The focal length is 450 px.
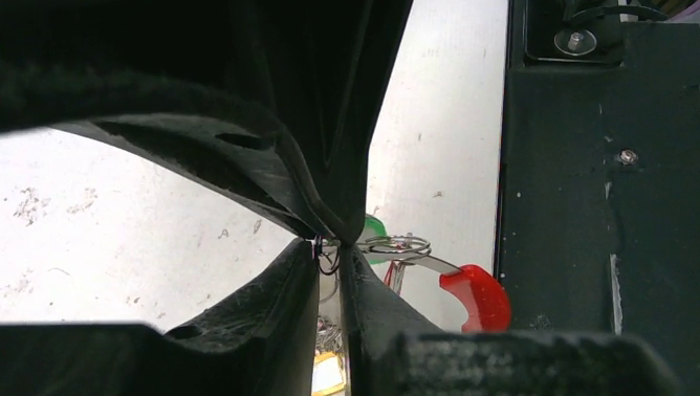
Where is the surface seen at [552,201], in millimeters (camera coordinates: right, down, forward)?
(130, 2, 292)

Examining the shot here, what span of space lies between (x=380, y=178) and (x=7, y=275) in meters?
0.28

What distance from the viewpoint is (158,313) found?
0.29 m

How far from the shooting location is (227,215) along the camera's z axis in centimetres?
31.9

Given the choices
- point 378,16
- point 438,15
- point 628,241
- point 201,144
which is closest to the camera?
point 201,144

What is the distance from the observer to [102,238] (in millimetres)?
324

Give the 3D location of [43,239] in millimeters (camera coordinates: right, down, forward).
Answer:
(-228, 31, 331)

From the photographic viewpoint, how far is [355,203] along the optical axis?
12.5 centimetres

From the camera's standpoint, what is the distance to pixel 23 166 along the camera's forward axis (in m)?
0.37

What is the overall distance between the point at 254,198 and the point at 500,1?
14.67 inches

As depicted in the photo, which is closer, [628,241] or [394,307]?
[394,307]

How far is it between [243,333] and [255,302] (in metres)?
0.02

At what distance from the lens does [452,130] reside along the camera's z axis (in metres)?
0.33

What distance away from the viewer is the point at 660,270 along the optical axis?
0.26m

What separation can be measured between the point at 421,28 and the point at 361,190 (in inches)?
11.89

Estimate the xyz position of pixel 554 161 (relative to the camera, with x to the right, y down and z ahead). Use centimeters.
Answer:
(13.8, -2.4, 30.7)

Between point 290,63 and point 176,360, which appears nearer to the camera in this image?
point 176,360

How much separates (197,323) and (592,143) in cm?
30.6

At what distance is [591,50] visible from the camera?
0.35 meters

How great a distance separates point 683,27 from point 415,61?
20.5cm

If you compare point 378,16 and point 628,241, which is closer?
point 378,16

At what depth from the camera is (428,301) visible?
27.2 cm

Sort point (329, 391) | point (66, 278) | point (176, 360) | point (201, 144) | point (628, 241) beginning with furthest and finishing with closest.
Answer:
point (66, 278), point (628, 241), point (329, 391), point (201, 144), point (176, 360)
